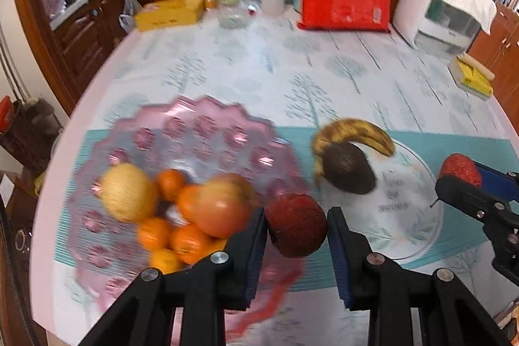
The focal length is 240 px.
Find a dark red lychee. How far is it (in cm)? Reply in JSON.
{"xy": [297, 230], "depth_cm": 10.3}
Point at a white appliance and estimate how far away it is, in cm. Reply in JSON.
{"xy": [444, 7], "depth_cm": 46.2}
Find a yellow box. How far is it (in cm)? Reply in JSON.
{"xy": [169, 15], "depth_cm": 46.8}
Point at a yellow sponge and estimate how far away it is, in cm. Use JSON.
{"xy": [472, 76], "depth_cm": 49.7}
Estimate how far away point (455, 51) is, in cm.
59.3
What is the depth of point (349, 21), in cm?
53.3
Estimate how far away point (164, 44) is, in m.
0.446
